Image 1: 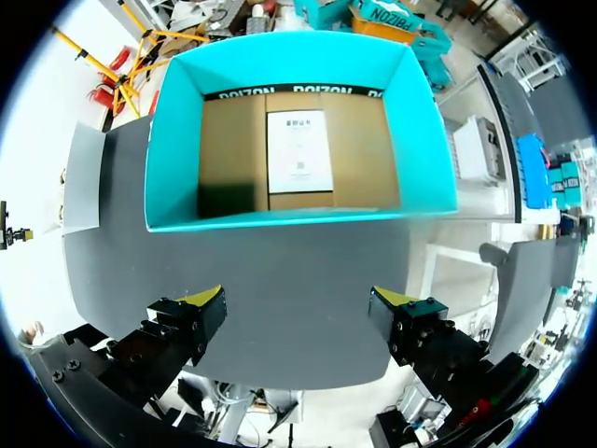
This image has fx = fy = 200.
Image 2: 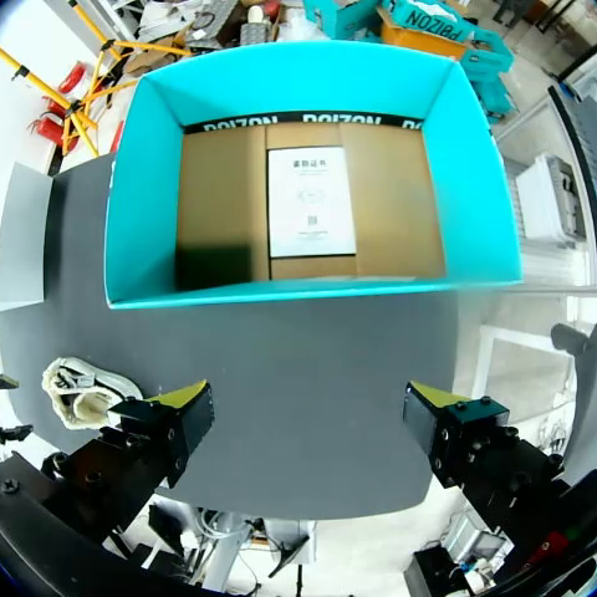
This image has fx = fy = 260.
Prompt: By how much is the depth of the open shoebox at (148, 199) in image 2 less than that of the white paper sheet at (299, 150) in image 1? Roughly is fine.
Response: 8 centimetres

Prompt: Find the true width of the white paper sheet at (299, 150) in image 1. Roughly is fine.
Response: 11 centimetres

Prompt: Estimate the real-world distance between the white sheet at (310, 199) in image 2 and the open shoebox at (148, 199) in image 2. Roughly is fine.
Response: 21 centimetres

